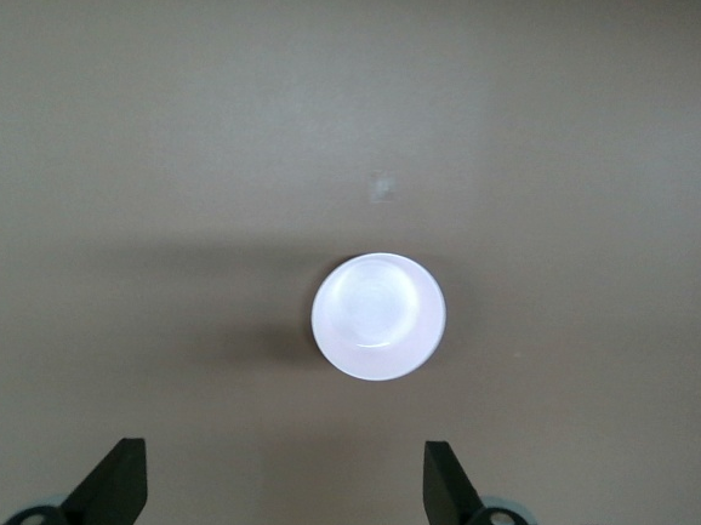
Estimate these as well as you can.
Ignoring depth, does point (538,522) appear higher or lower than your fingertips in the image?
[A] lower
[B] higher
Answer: [A] lower
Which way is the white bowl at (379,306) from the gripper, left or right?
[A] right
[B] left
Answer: [A] right
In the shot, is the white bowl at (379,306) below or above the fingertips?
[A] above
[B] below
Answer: [A] above
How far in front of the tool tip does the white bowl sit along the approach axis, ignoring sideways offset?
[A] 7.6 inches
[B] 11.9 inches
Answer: [B] 11.9 inches
